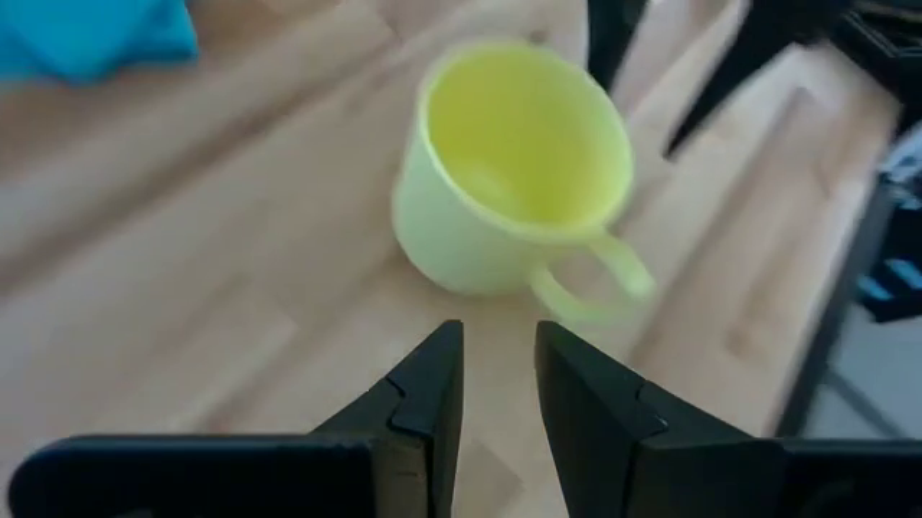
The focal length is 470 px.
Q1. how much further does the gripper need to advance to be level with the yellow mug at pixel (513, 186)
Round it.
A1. 15 cm

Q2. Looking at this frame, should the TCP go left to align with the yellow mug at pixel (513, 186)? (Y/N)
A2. N

